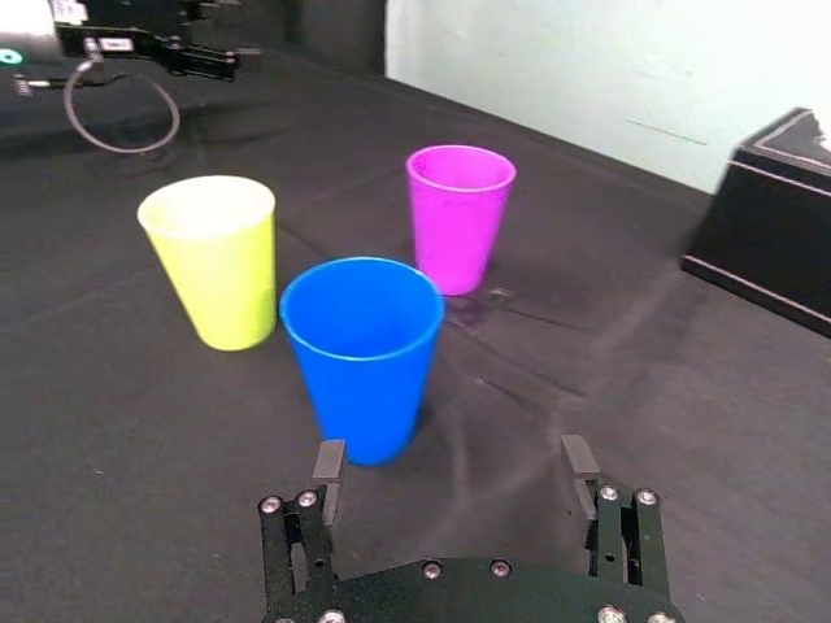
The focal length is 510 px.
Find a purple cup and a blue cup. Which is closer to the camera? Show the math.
Purple cup: pixel (448, 200), depth ≈ 28.7 cm
Blue cup: pixel (361, 317), depth ≈ 24.7 cm
Comparison: 24.7 < 28.7
Closer: blue cup
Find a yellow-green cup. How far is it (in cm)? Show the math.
Location: (223, 207)
Edges: (206, 177), (208, 344)
Size in pixels = √((208 - 206)² + (344 - 177)²) = 167 px
Real size ≈ 9.2 cm
Depth = focal length · real size / size in pixels = 510 · 9.2 / 167 = 28.1 cm
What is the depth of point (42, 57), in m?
0.39
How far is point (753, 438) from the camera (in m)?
0.26
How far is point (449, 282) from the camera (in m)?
0.33
